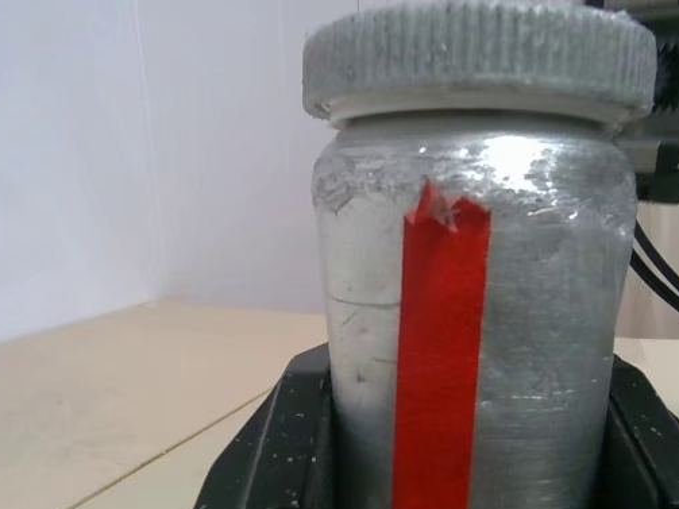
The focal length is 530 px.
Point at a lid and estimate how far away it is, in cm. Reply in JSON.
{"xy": [479, 61], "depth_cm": 5.5}
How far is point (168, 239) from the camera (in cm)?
81.0
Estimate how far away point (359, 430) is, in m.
0.068
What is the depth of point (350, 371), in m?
0.067
